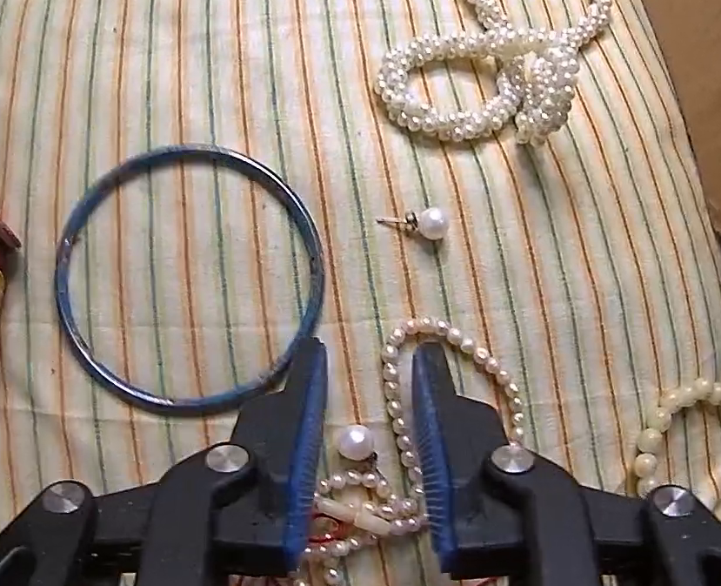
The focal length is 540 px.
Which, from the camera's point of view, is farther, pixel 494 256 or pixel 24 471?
pixel 494 256

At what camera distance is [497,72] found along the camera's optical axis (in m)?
0.159

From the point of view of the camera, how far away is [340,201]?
0.139m

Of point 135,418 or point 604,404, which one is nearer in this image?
point 135,418

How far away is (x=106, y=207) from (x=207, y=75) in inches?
1.89

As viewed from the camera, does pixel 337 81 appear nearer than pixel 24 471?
No

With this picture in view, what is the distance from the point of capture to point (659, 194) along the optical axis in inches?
6.16

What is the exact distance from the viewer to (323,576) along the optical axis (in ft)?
0.394

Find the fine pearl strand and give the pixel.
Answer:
(453, 360)

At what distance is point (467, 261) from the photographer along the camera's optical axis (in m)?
0.141

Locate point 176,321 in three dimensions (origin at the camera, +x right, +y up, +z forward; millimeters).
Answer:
(-45, -8, 127)

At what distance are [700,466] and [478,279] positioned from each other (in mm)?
101

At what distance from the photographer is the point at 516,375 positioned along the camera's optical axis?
0.453 feet

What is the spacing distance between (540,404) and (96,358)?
11.5 cm

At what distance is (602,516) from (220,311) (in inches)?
3.79

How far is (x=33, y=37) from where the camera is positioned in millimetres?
133

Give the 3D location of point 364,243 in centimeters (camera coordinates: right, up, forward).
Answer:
(0.1, 1.3, 13.8)

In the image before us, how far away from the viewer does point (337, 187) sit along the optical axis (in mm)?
140
